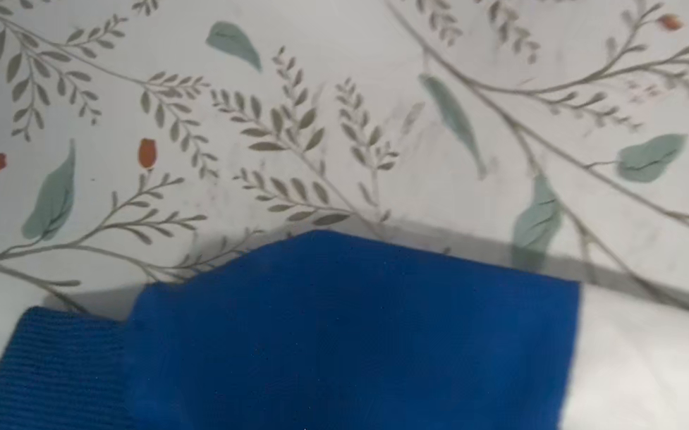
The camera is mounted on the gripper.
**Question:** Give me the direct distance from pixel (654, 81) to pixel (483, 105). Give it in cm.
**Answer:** 6.9

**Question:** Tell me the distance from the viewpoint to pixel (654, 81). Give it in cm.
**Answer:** 18.8

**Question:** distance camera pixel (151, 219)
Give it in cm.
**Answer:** 15.8

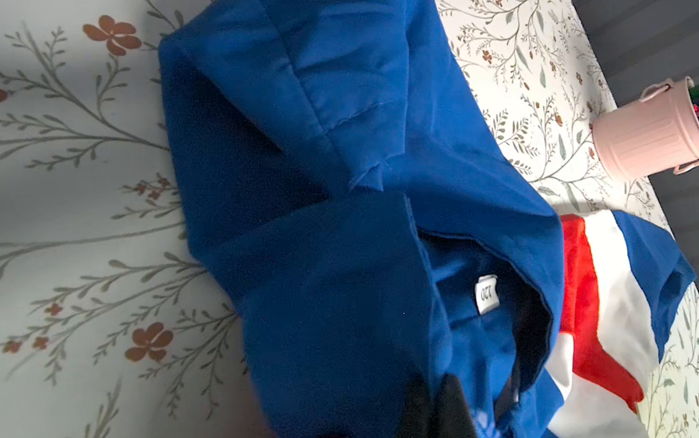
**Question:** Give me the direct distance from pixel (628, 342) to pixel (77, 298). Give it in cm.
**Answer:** 40.7

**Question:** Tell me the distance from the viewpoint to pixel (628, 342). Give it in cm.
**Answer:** 34.5

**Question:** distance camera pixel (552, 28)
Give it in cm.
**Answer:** 46.6

